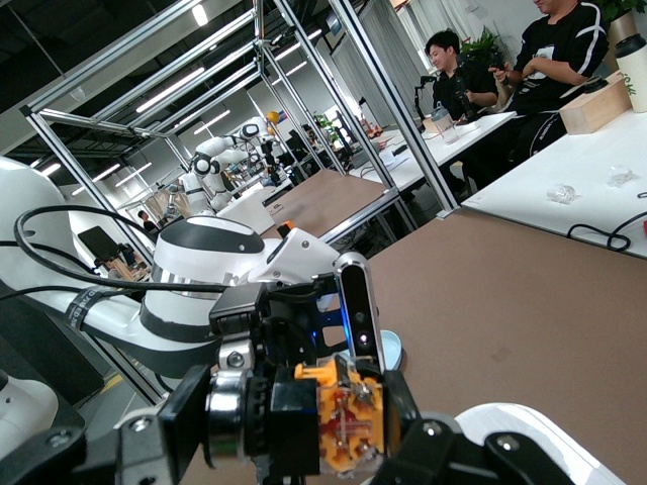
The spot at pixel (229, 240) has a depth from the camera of 14 inches.
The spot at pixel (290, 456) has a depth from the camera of 5 inches.
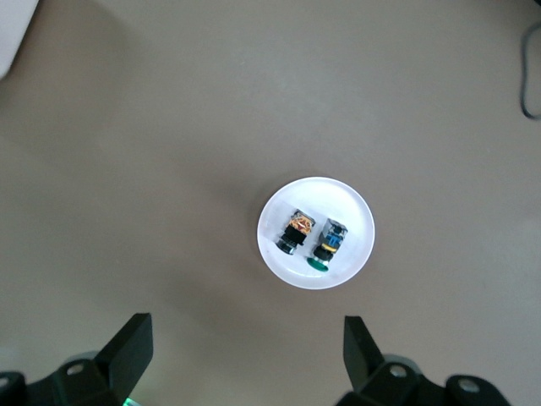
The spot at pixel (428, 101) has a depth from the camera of 19 inches.
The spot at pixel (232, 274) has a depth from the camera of 22 inches.
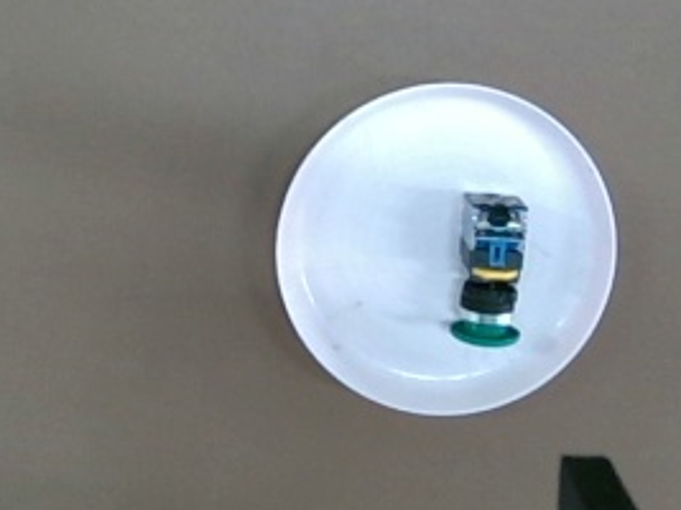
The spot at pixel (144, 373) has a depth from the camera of 23 inches.
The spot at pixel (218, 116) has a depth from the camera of 21 inches.
